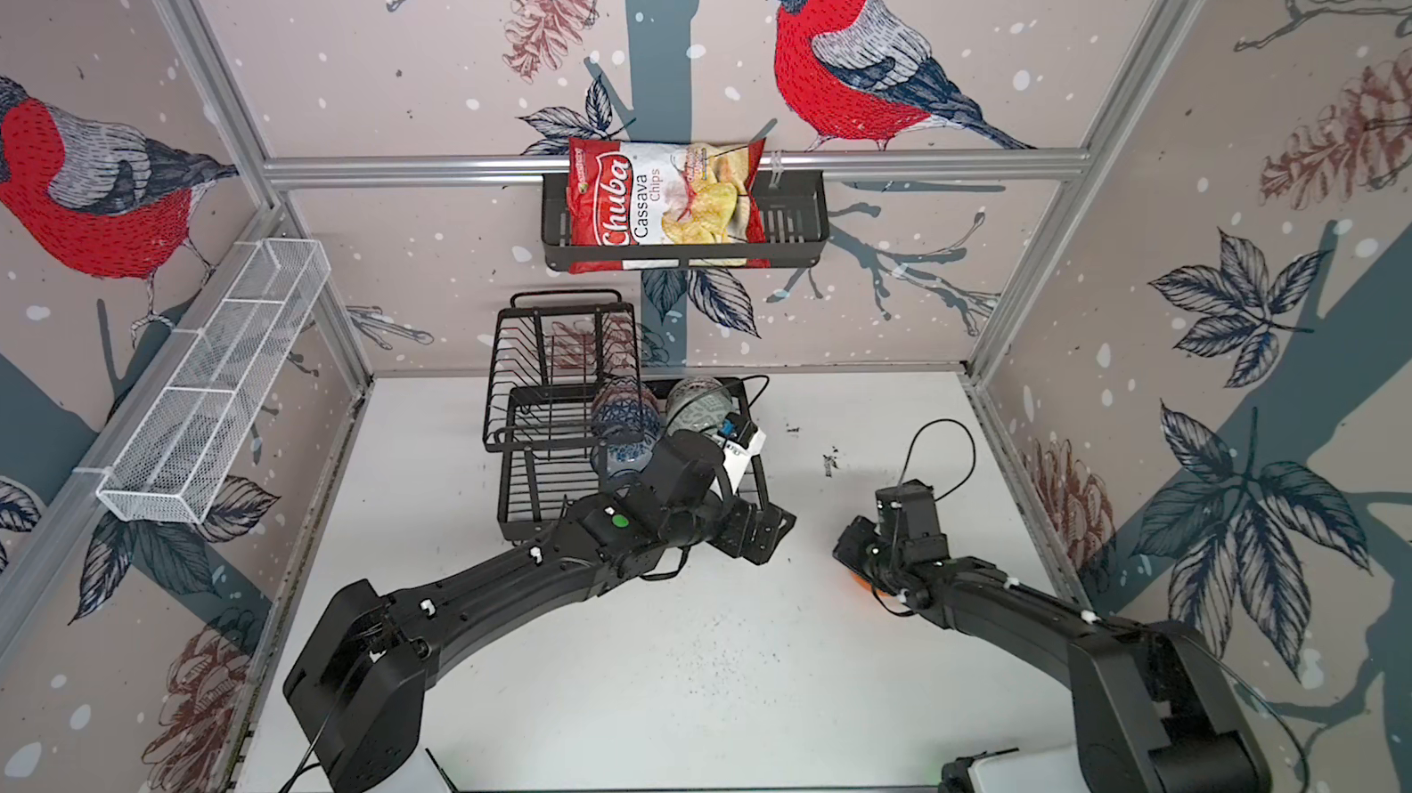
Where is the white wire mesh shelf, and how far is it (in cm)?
(183, 447), 73.0 cm
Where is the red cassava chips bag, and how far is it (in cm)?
(622, 192), 90.7 cm
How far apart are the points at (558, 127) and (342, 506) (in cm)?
68.9
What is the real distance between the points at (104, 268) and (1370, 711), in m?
1.350
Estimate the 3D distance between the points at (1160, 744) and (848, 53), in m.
0.852
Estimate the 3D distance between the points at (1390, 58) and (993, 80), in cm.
39.9
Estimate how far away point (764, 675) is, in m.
0.871
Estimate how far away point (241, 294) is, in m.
0.874
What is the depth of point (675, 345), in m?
1.261
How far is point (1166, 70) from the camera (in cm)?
84.9
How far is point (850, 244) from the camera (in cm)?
110.1
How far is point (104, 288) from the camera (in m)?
0.704
